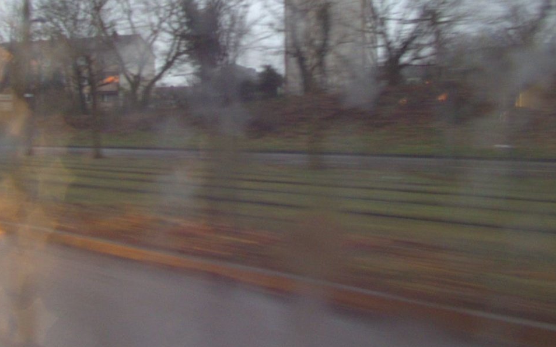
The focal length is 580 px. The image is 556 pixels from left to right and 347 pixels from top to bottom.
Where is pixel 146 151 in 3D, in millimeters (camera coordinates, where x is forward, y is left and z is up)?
(31930, 7380, 1206)

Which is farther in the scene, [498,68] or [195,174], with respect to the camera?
[498,68]

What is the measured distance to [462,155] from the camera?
2263cm

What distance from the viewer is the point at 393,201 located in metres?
10.1

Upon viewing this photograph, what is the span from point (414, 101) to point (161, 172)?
16.2 metres

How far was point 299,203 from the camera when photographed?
980 centimetres

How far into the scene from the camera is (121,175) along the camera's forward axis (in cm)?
1549

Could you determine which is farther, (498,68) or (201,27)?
(201,27)

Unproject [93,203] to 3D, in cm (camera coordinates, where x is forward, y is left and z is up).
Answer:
(973, 315, -50)

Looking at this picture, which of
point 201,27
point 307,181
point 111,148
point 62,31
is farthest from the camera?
point 62,31

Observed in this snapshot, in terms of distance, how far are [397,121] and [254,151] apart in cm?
675

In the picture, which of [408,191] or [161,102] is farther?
[161,102]

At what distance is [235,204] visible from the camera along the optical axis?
9.59 metres

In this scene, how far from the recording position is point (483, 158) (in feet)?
72.5

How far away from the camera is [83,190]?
11803mm

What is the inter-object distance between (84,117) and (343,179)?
3447 centimetres

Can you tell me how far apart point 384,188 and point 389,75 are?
20638 millimetres

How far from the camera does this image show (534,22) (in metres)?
27.0

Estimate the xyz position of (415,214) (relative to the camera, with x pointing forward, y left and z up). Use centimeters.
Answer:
(852, -189, -54)

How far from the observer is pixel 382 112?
28428 mm

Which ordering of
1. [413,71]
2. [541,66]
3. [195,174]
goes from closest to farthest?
1. [195,174]
2. [541,66]
3. [413,71]

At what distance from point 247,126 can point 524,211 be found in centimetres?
2425

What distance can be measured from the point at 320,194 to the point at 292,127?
20.0m
